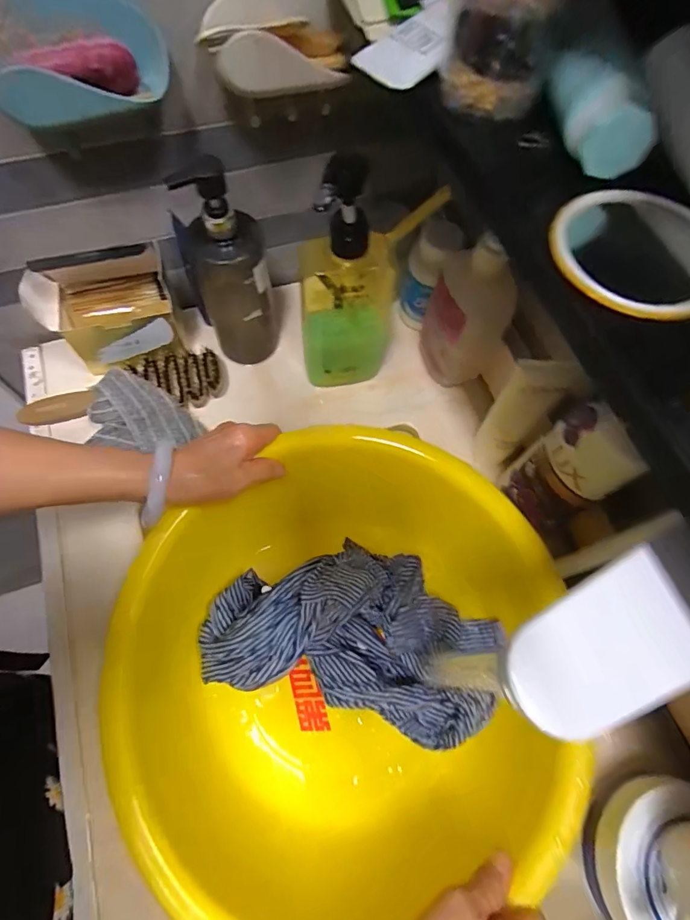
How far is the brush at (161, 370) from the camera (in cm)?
49.4
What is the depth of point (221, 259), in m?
0.398
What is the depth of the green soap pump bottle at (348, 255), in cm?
43.4
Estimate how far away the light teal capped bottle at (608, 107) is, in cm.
20.5
